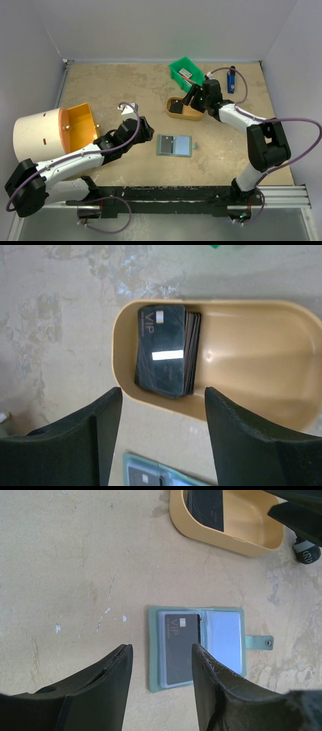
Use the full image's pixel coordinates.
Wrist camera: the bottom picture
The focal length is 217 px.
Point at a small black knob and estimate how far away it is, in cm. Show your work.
Location: (307, 552)
Endpoints: (293, 546), (318, 559)
Span in the image = sqrt((318 - 293)^2 + (559 - 546)^2) = 28 px
Actual span ≈ 5.0 cm
Distance from the camera = focal length * actual span / span in the image = 217 * 5.0 / 28 = 38.8 cm
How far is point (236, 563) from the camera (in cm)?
34.7
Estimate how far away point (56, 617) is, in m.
0.222
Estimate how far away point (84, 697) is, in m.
0.065
